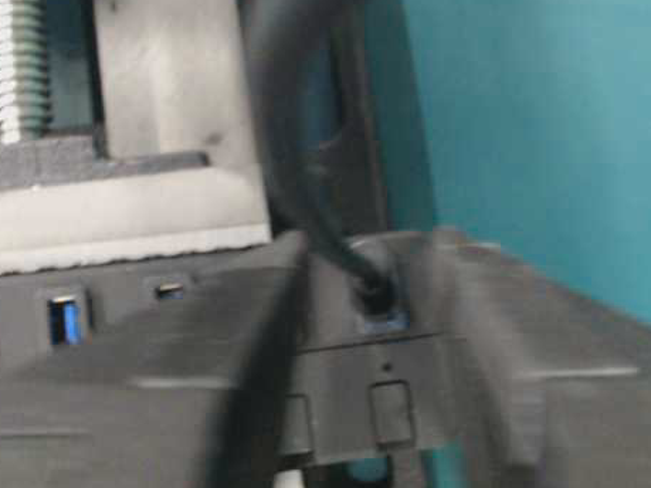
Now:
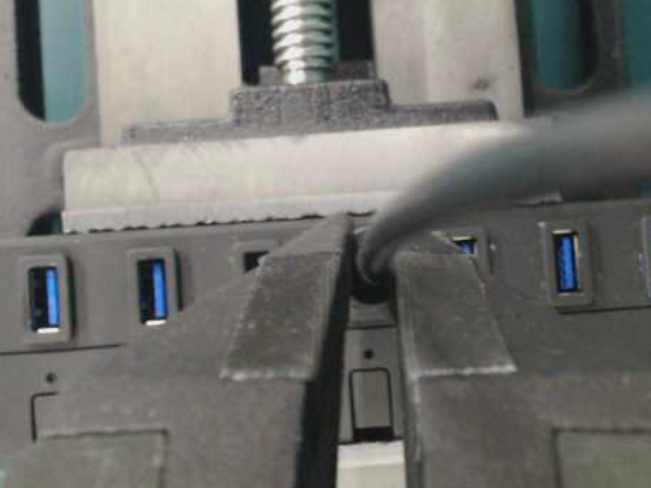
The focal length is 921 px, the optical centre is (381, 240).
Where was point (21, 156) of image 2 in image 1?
out of view
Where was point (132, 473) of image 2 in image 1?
on the gripper
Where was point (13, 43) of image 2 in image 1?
out of view
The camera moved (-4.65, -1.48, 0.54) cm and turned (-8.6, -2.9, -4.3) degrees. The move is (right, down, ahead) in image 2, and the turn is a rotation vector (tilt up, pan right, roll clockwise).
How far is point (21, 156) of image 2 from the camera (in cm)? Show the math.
Same point in image 1: out of view, so can't triangulate
Depth by eye ≈ 21.8 cm
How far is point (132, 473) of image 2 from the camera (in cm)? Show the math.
Same point in image 1: it moves with the camera, so can't triangulate
Depth by eye ≈ 8.5 cm
